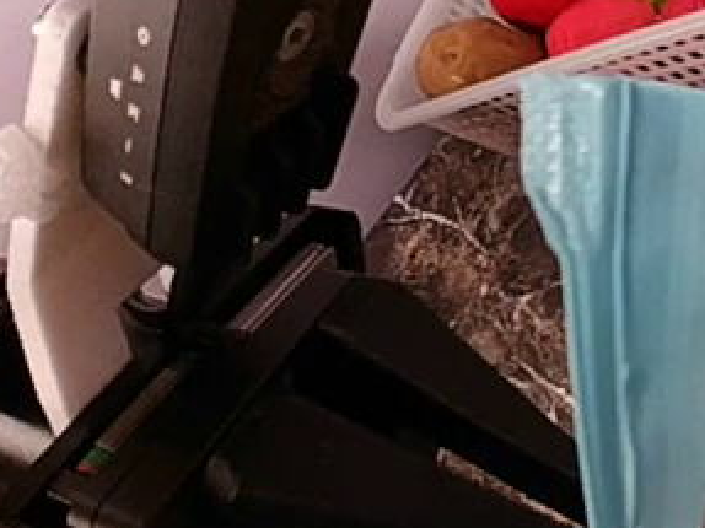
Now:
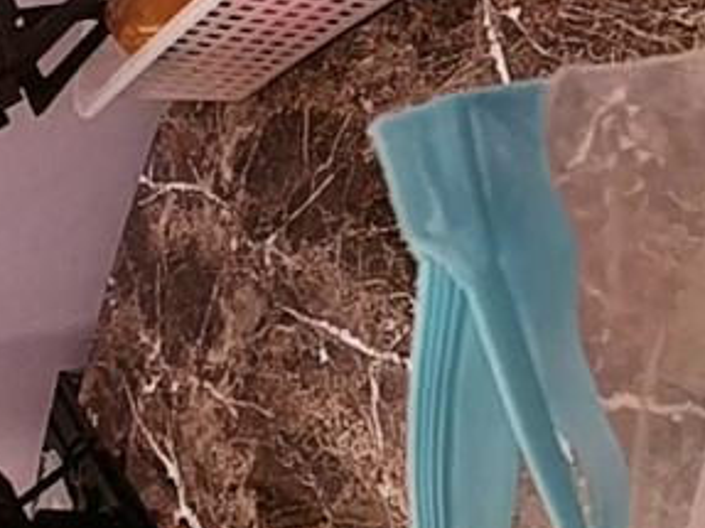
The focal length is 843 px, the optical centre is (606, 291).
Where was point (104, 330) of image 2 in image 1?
hidden
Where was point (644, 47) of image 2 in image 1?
out of view
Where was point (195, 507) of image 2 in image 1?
hidden
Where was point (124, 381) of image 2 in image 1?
hidden
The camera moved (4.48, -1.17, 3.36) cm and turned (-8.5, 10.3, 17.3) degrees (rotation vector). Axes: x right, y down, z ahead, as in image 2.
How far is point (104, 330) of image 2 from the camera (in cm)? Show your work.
In image 1: hidden, so can't triangulate
Estimated depth ≈ 57.3 cm
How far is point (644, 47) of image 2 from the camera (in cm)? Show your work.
In image 1: out of view, so can't triangulate
Estimated depth ≈ 31.9 cm
